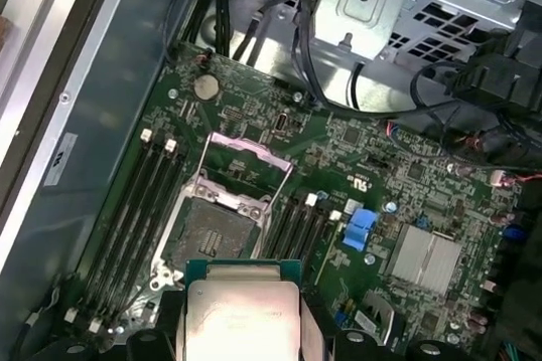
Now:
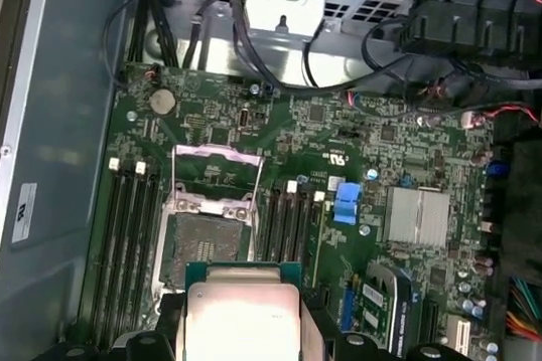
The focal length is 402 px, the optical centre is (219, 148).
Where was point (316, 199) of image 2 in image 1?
[332, 218]
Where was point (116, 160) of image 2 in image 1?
[149, 132]
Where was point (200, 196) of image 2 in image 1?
[221, 187]
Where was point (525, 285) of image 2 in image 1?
[515, 352]
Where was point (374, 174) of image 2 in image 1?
[392, 207]
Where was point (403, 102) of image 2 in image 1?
[439, 145]
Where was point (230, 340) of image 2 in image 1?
[237, 329]
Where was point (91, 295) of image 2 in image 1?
[92, 254]
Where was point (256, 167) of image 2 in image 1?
[283, 172]
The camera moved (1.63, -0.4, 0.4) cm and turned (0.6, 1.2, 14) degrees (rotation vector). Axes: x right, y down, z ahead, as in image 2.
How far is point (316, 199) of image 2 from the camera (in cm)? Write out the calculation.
Match in image 1: (332, 218)
Lens distortion: small
With the camera's turn undone = (332, 218) rotated by (-0.6, -1.2, -14) degrees = (337, 194)
Shift in x = 337 − 316 = 21 px
Pixels from centre = 337 − 219 = 118 px
Depth = (focal length × move right − pixels from centre × move ahead) ÷ shift = (402 × 1.63 − 118 × 0.4) ÷ 21 = (655.26 − 47.2) ÷ 21 = 608.06 ÷ 21 = 29.0 cm
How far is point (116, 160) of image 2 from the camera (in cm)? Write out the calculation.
Match in image 1: (149, 132)
Lens distortion: small
With the camera's turn undone = (149, 132) rotated by (-0.6, -1.2, -14) degrees = (139, 155)
Shift in x = 139 − 116 = 23 px
Pixels from centre = 139 − 219 = -80 px
Depth = (focal length × move right − pixels from centre × move ahead) ÷ shift = (402 × 1.63 − (-80) × 0.4) ÷ 23 = (655.26 − (-32)) ÷ 23 = 687.26 ÷ 23 = 29.9 cm
